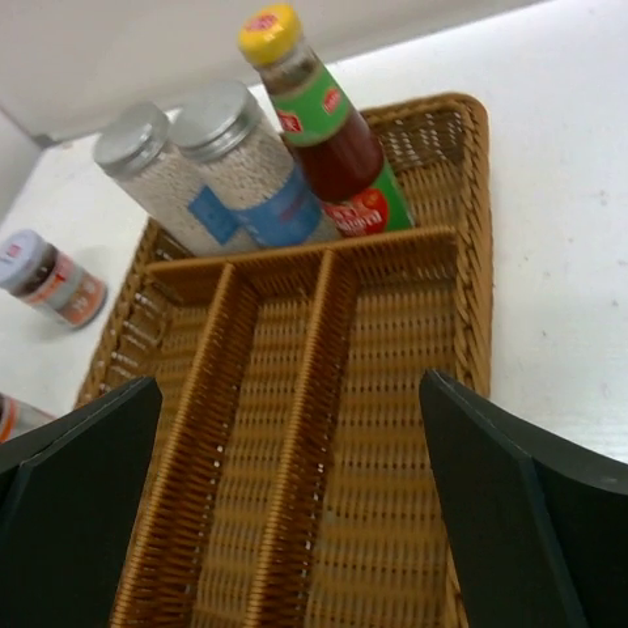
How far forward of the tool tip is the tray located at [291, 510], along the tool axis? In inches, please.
Around 0.8 inches forward.

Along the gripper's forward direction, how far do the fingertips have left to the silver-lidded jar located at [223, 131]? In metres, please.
Close to 0.197 metres.

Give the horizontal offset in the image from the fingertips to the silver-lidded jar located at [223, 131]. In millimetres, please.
42 millimetres left, approximately.

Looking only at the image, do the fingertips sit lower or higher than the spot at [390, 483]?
The fingertips are higher in the image.

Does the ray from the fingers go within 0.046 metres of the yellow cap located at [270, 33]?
yes

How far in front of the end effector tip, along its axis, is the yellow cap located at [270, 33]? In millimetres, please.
That'd be 185 millimetres.

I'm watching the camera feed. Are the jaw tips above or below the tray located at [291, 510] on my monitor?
The jaw tips appear above the tray located at [291, 510] in the shot.

